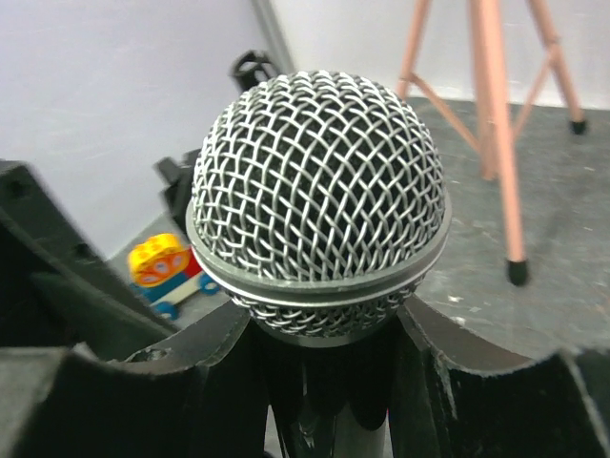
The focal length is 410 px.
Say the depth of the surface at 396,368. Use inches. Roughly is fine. Roughly 4 inches.
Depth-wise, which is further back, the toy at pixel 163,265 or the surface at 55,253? The toy at pixel 163,265.
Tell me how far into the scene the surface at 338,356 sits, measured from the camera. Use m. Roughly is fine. Roughly 0.10 metres.
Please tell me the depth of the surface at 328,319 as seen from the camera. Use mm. Roughly 81 millimetres.
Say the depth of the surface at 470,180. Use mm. Roughly 501 millimetres.
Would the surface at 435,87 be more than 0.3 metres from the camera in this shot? Yes.
